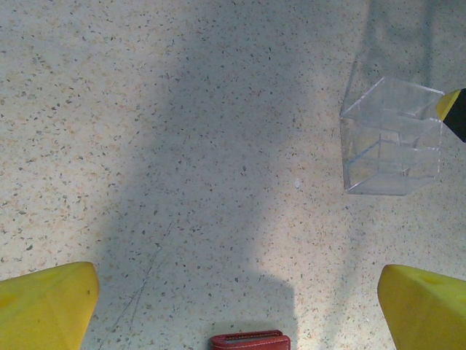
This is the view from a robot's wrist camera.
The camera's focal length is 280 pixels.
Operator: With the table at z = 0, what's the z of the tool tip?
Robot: 16.1 centimeters
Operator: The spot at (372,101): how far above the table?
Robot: 1.7 centimeters
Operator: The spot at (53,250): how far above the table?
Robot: 0.0 centimeters
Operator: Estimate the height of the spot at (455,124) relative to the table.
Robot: 8.6 centimeters
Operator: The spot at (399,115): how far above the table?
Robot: 3.7 centimeters
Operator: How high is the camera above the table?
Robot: 25.0 centimeters
